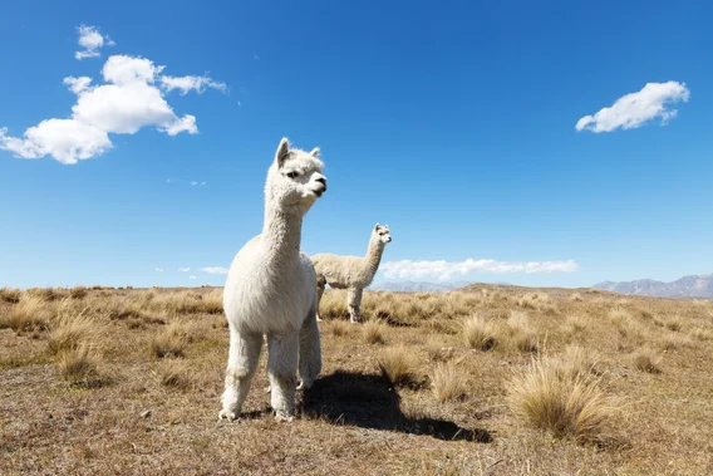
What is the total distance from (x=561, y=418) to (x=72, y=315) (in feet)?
31.2

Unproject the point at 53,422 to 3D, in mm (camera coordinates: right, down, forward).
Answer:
(-3002, 1831, 4119)

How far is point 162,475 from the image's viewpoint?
10.3 ft

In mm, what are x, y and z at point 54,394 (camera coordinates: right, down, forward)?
(-3578, 1865, 4934)

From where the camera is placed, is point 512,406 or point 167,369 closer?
point 512,406

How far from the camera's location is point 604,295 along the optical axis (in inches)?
1129

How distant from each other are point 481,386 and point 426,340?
333 cm

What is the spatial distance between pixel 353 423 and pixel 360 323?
21.8ft

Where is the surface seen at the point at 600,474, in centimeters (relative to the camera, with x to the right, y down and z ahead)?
(198, 192, 339)

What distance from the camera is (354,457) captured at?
3640 millimetres

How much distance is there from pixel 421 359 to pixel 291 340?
11.6 feet

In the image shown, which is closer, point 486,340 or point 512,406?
point 512,406

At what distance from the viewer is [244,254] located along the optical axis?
4772mm

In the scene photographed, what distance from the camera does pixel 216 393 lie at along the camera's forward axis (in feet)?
17.4

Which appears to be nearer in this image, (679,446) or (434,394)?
(679,446)

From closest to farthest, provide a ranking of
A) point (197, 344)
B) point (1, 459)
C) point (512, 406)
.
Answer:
point (1, 459) → point (512, 406) → point (197, 344)

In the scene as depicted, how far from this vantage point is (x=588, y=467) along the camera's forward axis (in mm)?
3527

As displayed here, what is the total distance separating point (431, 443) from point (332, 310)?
8.90 meters

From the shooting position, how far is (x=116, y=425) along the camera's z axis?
4152mm

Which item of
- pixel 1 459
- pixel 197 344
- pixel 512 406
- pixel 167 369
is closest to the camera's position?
pixel 1 459

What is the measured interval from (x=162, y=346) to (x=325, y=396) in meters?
3.37

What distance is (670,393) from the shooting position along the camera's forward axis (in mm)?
6159

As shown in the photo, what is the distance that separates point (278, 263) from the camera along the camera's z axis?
168 inches
